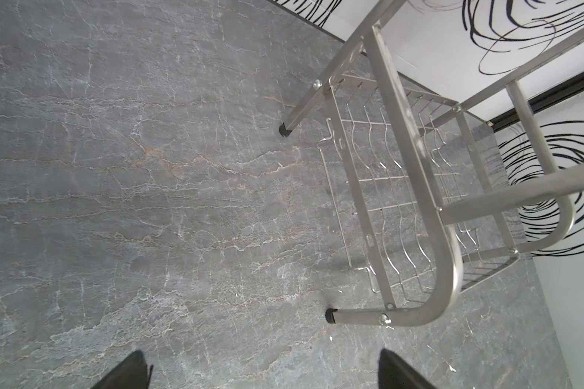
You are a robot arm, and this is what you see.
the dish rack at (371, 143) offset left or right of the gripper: Right by 183 mm.
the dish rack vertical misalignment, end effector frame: Up by 8 mm.
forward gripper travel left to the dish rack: 360 mm.
